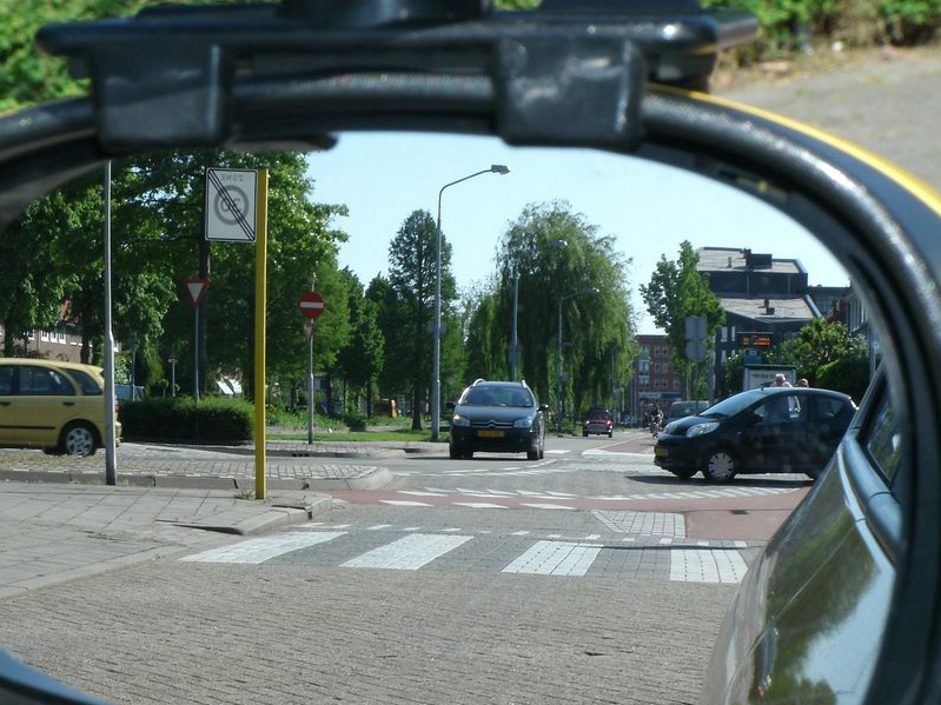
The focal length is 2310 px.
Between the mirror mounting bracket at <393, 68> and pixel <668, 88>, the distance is 4.9 centimeters.
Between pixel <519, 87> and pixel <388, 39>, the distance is 2.5 centimeters.
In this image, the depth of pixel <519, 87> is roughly 40.6 centimeters.
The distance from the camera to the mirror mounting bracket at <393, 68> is 40.8 centimeters.
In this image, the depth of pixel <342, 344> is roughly 43.8 centimeters.
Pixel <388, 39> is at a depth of 40.7 centimeters.
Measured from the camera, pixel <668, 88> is 40.7 centimeters away.
